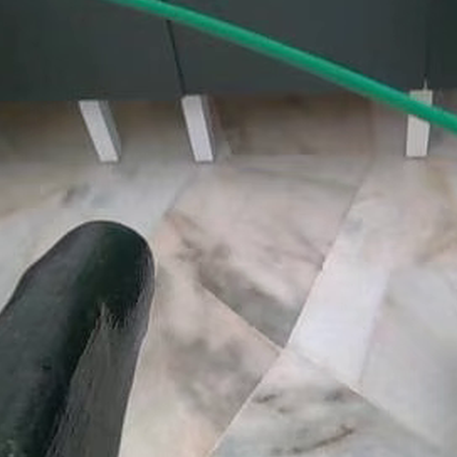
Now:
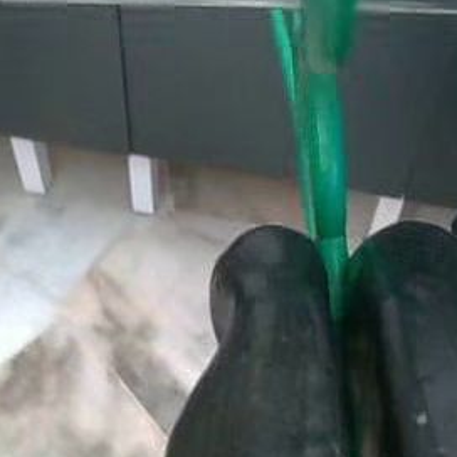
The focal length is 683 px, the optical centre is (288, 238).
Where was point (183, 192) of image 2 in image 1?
[237, 139]
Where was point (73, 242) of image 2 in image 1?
[148, 194]
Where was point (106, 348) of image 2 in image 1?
[190, 269]
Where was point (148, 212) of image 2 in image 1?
[208, 160]
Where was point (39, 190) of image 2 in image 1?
[113, 158]
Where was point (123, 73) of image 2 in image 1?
[167, 20]
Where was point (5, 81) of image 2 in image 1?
[74, 49]
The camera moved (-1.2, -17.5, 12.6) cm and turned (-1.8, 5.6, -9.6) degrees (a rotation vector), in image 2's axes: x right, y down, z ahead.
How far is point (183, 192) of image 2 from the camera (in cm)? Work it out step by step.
Match in image 1: (237, 139)
Lens distortion: small
Corrected for the turn = (237, 139) rotated by (1.8, -5.6, 9.6) degrees = (188, 103)
Disparity in y = 103 - 192 = -89 px
Pixels from centre = 103 - 238 = -135 px
Depth = (focal length × move down - pixels from centre × move ahead) / disparity = (683 × (-17.5) - (-135) × 12.6) / (-89) = (-11952.5 - (-1701)) / (-89) = -10251.5 / (-89) = 115.2 cm
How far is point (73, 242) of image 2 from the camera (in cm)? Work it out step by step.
Match in image 1: (148, 194)
Lens distortion: small
Corrected for the turn = (148, 194) rotated by (1.8, -5.6, 9.6) degrees = (88, 142)
Disparity in y = 142 - 242 = -100 px
Pixels from centre = 142 - 238 = -96 px
Depth = (focal length × move down - pixels from centre × move ahead) / disparity = (683 × (-17.5) - (-96) × 12.6) / (-100) = (-11952.5 - (-1209.6)) / (-100) = -10742.9 / (-100) = 107.4 cm
